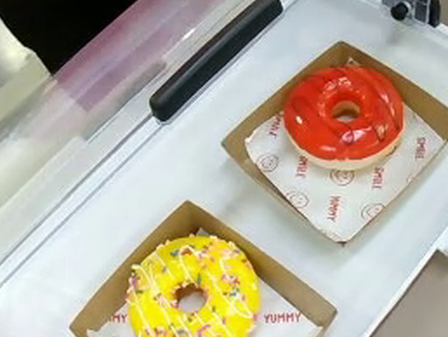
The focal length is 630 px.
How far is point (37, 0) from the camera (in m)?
0.683
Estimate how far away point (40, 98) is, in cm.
34.9
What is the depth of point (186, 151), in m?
0.519
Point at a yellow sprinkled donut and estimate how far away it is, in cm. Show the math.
Position in the image: (209, 264)
Edges: (127, 301), (259, 301)
Apparent size = 259 - 127 = 132 px
True size ~ 9.3 cm
Distance = focal length * true size / apparent size = 630 * 9.3 / 132 = 44.4 cm
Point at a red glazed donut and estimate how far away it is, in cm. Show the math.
Position in the image: (344, 113)
Edges: (285, 118), (403, 118)
Apparent size = 403 - 285 = 118 px
True size ~ 9.2 cm
Distance = focal length * true size / apparent size = 630 * 9.2 / 118 = 49.1 cm
